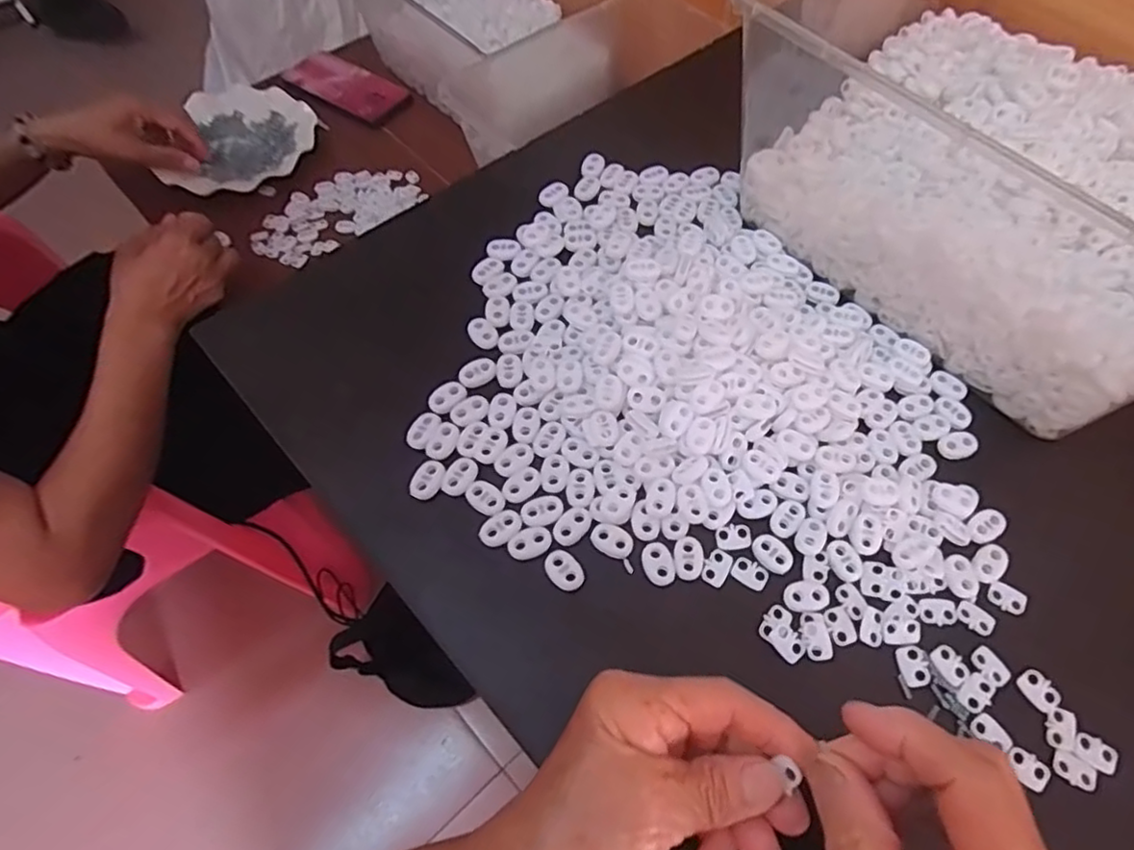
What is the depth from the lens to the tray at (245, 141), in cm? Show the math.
Opposite edges: (151, 170), (299, 157)
Physical size across the view ≈ 17.7 cm
Apparent size = √((299 − 151)² + (170 − 157)²) = 149 px
Focal length ≈ 640 px
Depth = focal length × physical size / apparent size = 640 × 17.7 / 149 = 76.0 cm
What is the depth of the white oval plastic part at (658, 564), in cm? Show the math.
Opposite edges: (658, 542), (658, 586)
Physical size across the view ≈ 2.3 cm
Apparent size = 586 − 542 = 44 px
Depth = focal length × physical size / apparent size = 640 × 2.3 / 44 = 33.5 cm
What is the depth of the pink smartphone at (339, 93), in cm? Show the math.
Opposite edges: (298, 64), (397, 110)
Physical size across the view ≈ 14.1 cm
Apparent size = √((397 − 298)² + (110 − 64)²) = 109 px
Depth = focal length × physical size / apparent size = 640 × 14.1 / 109 = 82.8 cm
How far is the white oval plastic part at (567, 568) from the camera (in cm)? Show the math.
Opposite edges: (548, 554), (580, 587)
Physical size across the view ≈ 2.4 cm
Apparent size = √((580 − 548)² + (587 − 554)²) = 46 px
Depth = focal length × physical size / apparent size = 640 × 2.4 / 46 = 33.4 cm
